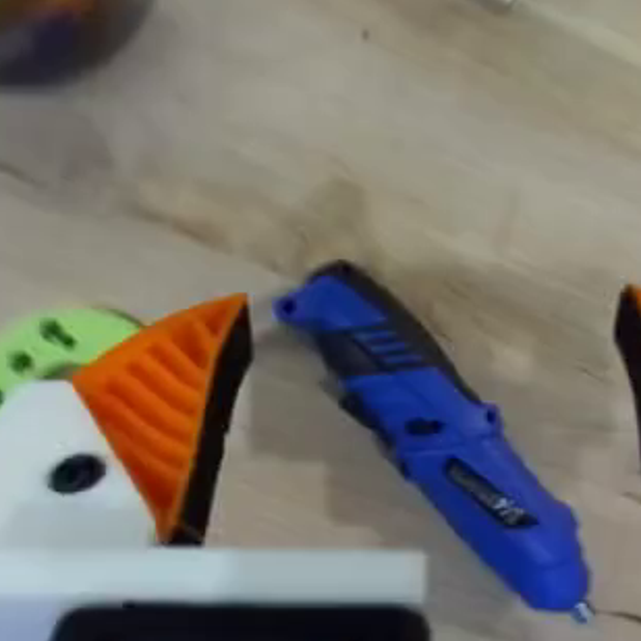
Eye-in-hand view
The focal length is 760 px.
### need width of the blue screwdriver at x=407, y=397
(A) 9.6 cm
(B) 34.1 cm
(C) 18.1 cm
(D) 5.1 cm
(D) 5.1 cm

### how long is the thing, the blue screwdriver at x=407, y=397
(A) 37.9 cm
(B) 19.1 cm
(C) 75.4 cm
(B) 19.1 cm

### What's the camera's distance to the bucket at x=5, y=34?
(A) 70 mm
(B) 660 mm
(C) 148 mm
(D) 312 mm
(D) 312 mm

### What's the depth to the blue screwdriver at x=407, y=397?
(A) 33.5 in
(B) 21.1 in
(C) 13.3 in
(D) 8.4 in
(C) 13.3 in

